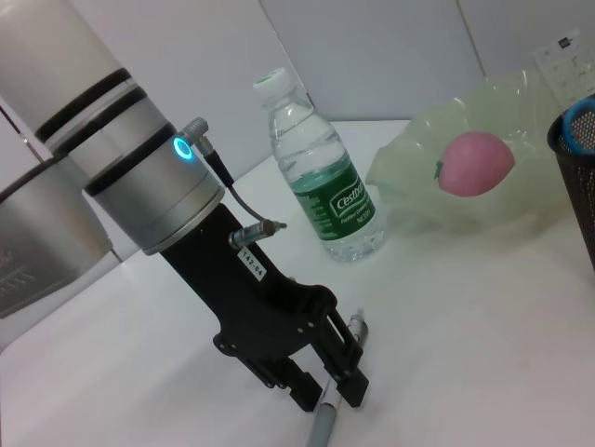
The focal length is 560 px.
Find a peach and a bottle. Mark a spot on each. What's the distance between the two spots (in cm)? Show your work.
Peach: at (475, 164), depth ≈ 45.2 cm
Bottle: at (322, 181), depth ≈ 47.8 cm
Gap in the image plane ≈ 12.2 cm
Depth gap = 47.8 - 45.2 = 2.6 cm
Total distance = √(gap in the image plane² + depth gap²) = √(12.2² + 2.6²) = 12.5 cm
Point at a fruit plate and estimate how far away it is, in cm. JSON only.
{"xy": [410, 177], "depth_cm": 53.4}
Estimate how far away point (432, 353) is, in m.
0.372
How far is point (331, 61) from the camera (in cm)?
82.7
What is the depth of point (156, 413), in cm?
47.1
